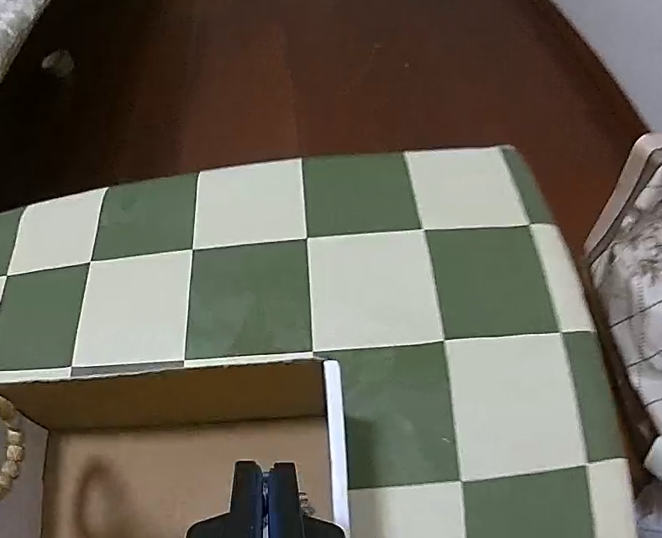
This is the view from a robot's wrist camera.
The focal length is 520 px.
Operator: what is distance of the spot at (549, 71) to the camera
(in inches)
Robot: 46.2 inches.
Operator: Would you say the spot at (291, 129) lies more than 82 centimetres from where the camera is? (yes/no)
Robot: Yes.
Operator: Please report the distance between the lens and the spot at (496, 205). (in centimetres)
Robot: 34.8 centimetres.
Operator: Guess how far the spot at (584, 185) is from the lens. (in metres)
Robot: 0.961 metres.
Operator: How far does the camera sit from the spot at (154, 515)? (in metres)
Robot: 0.241 metres.
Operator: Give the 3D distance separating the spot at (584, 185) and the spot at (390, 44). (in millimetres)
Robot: 590 millimetres.
